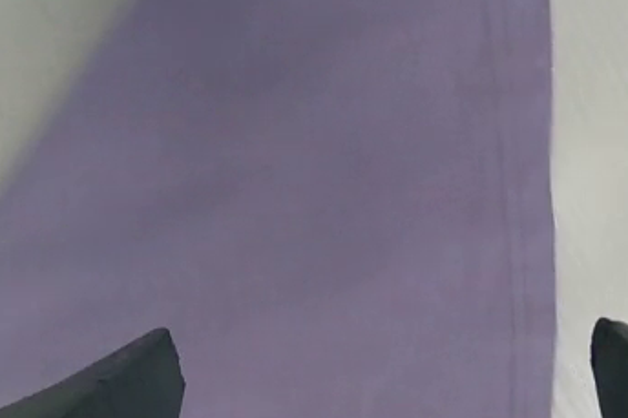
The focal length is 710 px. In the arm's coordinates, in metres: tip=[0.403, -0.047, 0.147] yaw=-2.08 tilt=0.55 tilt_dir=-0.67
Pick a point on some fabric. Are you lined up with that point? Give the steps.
Fabric: pixel (291, 170)
Going straight down, the gripper lands at: (356, 181)
Gap right in the picture ≈ -0.025 m
Gap up in the picture ≈ 0.004 m
Picture right, in the arm's axes = (cos(yaw), sin(yaw)) = (cos(-2.08), sin(-2.08)) = (-0.487, -0.873)
Picture up, in the arm's axes = (-sin(yaw), cos(yaw)) = (0.873, -0.487)
Move = gap right × picture right + gap up × picture up = -0.025 × (-0.487, -0.873) + 0.004 × (0.873, -0.487) = (0.016, 0.020) m
Goal = tip + move = (0.403, -0.047) + (0.016, 0.020) = (0.419, -0.027) m
Length of the move = √(0.016² + 0.020²) = 0.026 m
Lined up (within 0.02 m)? 0.026 ≥ 0.02, so no
